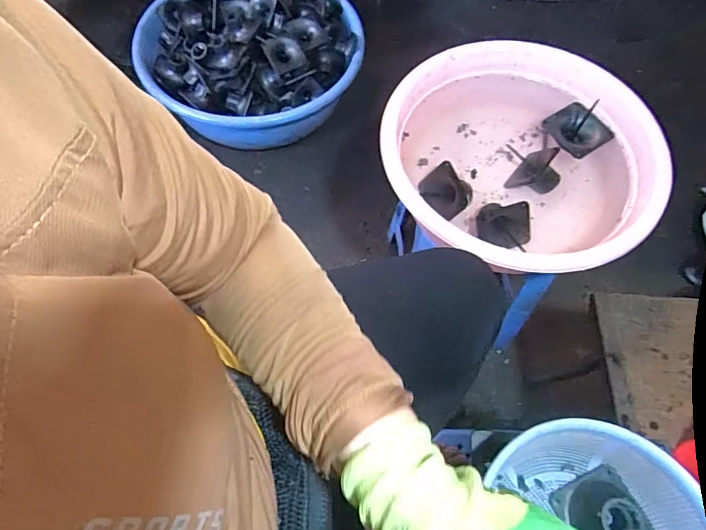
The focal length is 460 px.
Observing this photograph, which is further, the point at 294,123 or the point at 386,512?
the point at 294,123

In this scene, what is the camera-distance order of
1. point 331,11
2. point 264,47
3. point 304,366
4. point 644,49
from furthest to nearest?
point 644,49
point 331,11
point 264,47
point 304,366

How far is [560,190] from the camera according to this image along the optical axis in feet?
2.601

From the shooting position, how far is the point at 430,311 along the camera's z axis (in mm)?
532

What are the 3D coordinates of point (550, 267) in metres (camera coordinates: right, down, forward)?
(0.266, 0.003, 0.623)

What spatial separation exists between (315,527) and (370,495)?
112 millimetres

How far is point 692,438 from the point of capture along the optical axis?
0.656 metres

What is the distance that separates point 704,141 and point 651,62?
46.4 centimetres

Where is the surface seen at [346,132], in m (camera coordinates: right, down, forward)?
(-0.021, -0.412, 1.447)

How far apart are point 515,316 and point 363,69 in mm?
913

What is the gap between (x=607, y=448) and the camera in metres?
0.563

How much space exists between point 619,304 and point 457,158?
36.1 centimetres

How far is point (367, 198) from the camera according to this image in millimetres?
1369

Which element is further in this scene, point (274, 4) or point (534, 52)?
point (274, 4)

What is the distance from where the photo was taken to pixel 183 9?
1.309 metres

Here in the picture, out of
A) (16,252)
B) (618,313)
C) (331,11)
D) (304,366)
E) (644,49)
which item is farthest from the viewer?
(644,49)

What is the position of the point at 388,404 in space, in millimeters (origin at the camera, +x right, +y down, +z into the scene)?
(19, 75, 249)

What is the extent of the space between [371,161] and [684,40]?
4.279 feet

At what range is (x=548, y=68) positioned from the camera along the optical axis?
809 millimetres

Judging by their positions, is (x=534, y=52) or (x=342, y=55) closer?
(x=534, y=52)

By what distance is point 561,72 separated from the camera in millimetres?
803

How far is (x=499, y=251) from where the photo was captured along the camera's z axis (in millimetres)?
635

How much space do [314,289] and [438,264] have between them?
267 millimetres
